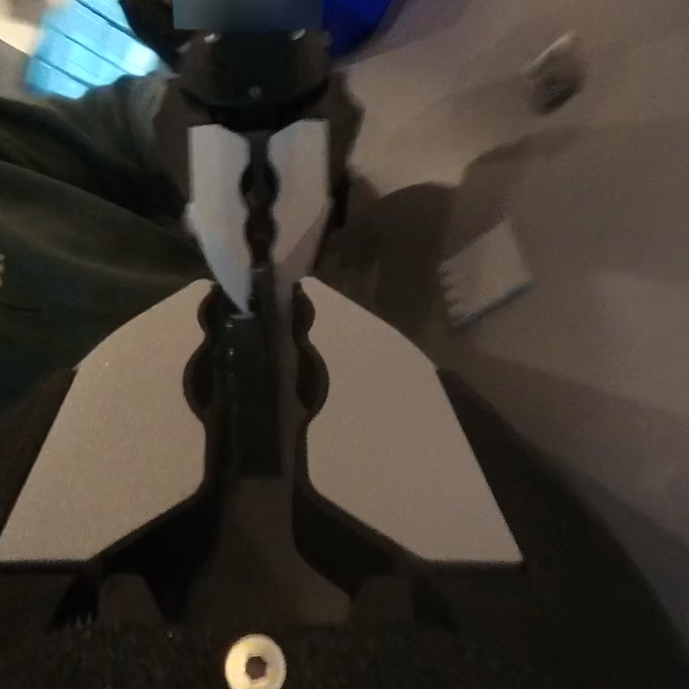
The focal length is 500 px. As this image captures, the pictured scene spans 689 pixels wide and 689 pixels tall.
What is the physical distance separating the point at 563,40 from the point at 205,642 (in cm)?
25.6

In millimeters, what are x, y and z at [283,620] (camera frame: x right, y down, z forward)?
(-30, 117, 218)

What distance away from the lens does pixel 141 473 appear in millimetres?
71

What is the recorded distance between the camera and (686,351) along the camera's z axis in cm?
14.3

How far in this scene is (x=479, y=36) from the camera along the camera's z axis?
28.0 cm

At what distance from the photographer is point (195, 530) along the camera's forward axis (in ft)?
0.23

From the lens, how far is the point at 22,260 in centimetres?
30.0

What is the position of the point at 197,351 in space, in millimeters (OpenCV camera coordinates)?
(-30, 1, 96)

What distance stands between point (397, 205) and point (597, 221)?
4.66 inches

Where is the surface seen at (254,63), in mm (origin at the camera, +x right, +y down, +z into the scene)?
(-45, -135, 229)

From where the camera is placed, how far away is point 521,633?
0.06 metres

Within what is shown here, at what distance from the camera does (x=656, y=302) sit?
0.15 m

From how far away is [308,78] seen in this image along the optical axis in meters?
0.23

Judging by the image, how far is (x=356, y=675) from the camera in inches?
2.04
